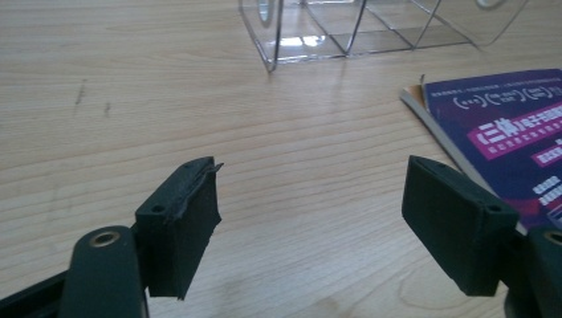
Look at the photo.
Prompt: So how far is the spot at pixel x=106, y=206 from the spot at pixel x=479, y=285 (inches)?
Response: 6.9 inches

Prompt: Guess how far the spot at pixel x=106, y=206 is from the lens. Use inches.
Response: 6.4 inches

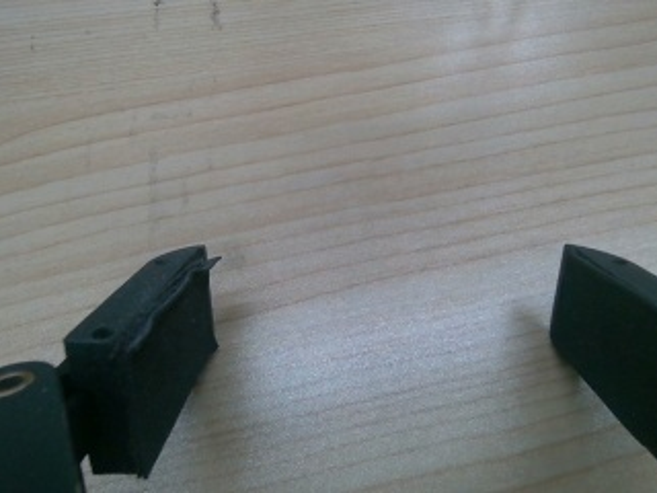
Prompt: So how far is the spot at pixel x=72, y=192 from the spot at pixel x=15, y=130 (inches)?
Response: 1.3 inches

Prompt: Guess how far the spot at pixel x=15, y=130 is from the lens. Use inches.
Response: 5.4 inches

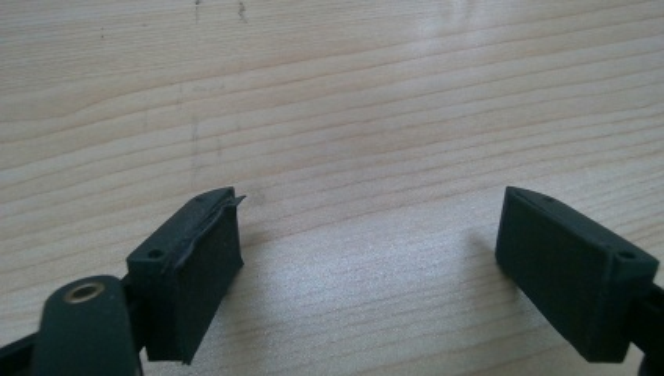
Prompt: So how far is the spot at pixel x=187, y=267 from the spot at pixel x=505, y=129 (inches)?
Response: 4.7 inches

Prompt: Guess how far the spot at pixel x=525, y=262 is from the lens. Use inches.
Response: 3.3 inches

